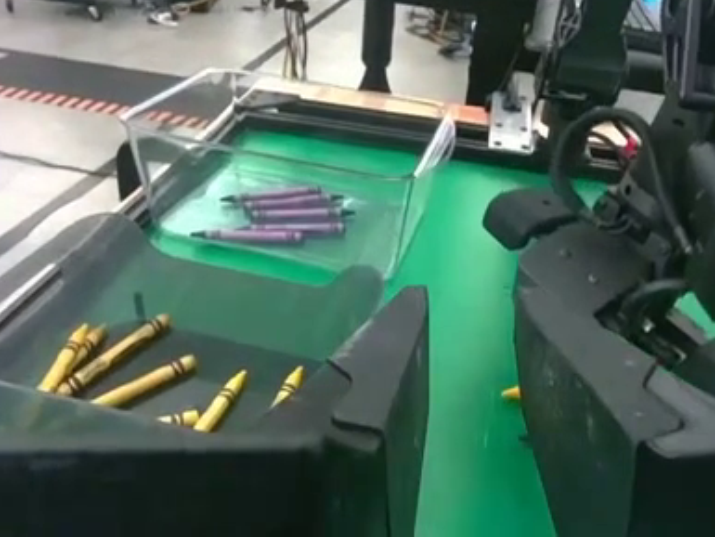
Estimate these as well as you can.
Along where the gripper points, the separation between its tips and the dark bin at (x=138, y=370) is 21.4cm.
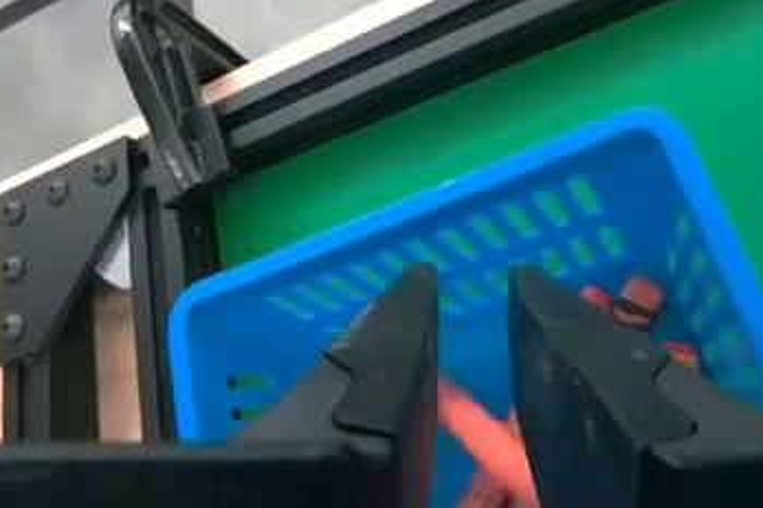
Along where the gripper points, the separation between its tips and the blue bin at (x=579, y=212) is 4.0cm.
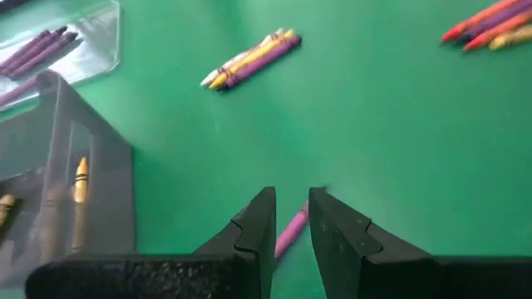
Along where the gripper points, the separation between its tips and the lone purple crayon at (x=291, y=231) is 5.0cm.
